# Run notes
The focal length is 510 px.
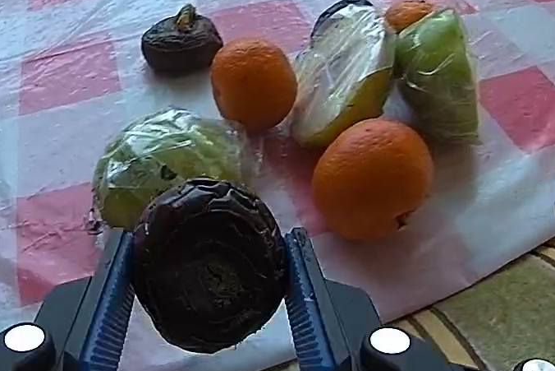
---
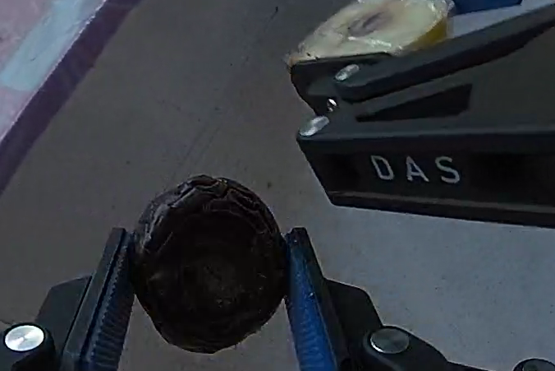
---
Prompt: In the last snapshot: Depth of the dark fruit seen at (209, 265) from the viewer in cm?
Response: 10.6 centimetres

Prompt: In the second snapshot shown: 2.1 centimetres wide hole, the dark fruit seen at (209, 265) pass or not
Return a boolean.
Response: False

